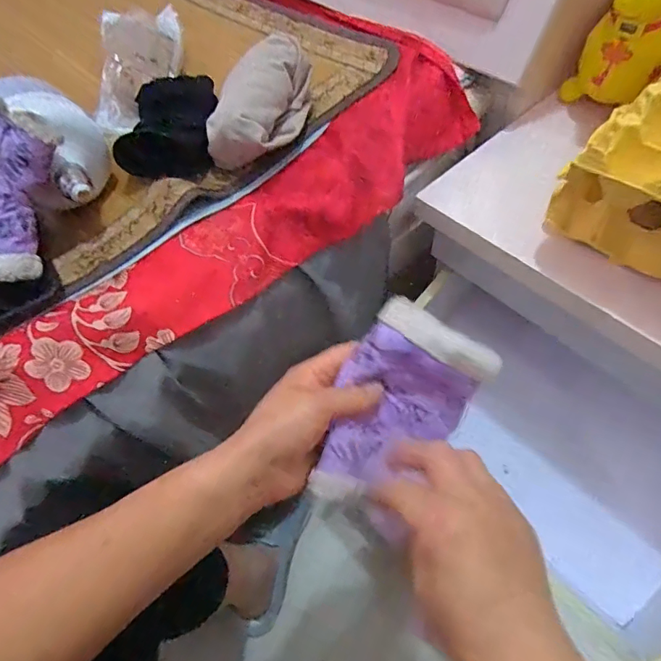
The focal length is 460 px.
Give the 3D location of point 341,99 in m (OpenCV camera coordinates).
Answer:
(0.011, -0.240, 0.479)

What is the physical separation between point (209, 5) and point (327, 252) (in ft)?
1.513

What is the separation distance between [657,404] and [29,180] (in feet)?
1.951

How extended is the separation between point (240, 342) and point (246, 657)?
51.2cm

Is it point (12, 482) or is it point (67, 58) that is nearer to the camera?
point (12, 482)

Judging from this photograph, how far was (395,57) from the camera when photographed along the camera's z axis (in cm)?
49.9

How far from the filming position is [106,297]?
0.376 metres

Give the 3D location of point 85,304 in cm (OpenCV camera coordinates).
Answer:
(-19.8, -2.1, 37.2)

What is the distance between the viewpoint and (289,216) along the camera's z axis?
41.3 cm

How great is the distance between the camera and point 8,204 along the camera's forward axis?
35.0cm

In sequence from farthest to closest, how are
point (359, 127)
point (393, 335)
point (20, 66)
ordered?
1. point (20, 66)
2. point (359, 127)
3. point (393, 335)

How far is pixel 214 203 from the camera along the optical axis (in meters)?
0.420

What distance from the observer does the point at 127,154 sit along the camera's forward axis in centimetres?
41.9

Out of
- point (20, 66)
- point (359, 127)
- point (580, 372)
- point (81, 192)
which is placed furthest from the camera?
point (20, 66)

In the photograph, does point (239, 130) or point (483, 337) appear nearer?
point (239, 130)

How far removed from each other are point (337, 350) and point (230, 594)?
1.479 feet

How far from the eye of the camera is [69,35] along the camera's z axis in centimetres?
107.0

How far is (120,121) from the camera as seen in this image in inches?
19.90

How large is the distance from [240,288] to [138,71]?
0.302 metres

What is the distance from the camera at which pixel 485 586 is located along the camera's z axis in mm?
229

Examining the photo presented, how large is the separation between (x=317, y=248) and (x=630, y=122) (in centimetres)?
25.8

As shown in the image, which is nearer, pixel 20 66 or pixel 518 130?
pixel 518 130

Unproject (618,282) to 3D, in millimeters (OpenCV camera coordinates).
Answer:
(252, -42, 403)
